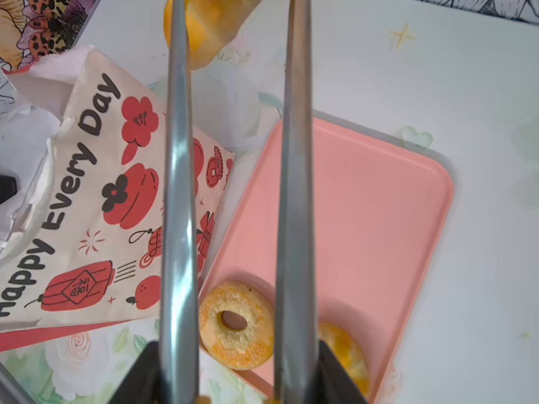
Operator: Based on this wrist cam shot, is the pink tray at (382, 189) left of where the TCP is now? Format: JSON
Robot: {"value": false}
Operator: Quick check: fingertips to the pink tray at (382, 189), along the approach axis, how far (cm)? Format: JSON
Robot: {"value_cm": 27.1}
